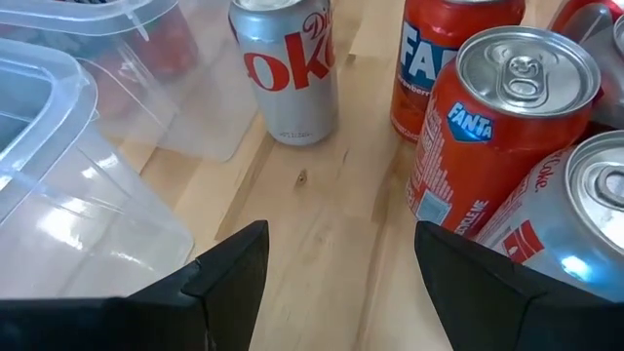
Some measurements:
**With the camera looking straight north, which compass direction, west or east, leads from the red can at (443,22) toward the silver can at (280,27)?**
west

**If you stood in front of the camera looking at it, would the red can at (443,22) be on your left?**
yes

